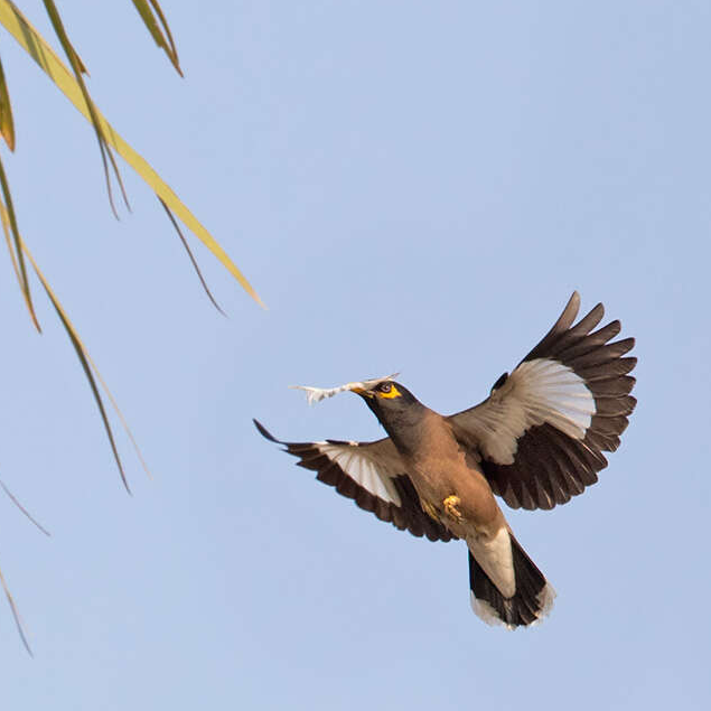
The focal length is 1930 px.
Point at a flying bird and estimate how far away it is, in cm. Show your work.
Location: (489, 456)
Endpoints: (379, 516), (634, 379)
Size in the image = sqrt((634 - 379)**2 + (516 - 379)**2) = 289 px
Actual size ~ 17.0 cm
Distance from the camera = focal length * actual size / size in the image = 1930 * 17.0 / 289 = 113.5 cm
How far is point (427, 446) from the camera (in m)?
1.123
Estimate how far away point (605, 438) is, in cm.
108.1
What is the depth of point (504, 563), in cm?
119.6
